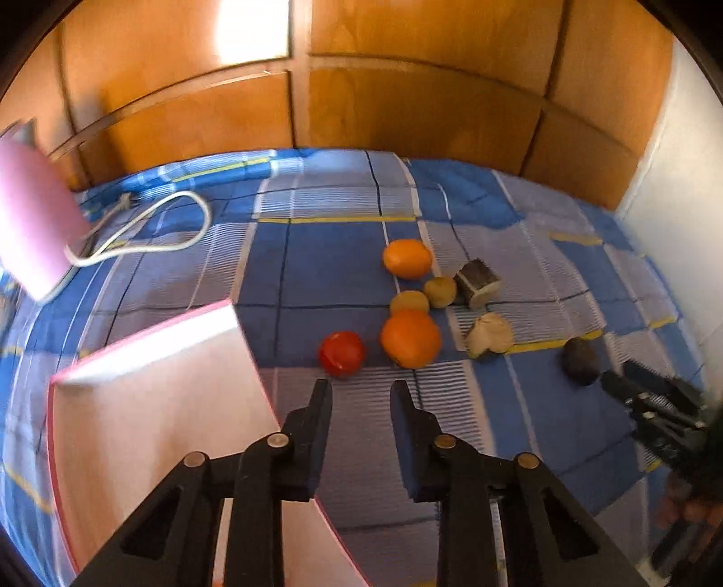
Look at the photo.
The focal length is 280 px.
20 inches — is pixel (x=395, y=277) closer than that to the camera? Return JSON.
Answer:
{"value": true}
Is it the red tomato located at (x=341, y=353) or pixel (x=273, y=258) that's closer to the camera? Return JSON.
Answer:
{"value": "red tomato located at (x=341, y=353)"}
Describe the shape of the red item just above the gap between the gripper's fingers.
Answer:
It is round, like a small ball.
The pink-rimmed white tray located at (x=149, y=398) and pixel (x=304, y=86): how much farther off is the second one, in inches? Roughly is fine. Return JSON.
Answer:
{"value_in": 5}
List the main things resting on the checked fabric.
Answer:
white tray, pink pitcher-like container, white cord, small round red, orange, tan and dark items, small dark-and-pale chunk
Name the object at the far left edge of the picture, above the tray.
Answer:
a pink pitcher or kettle
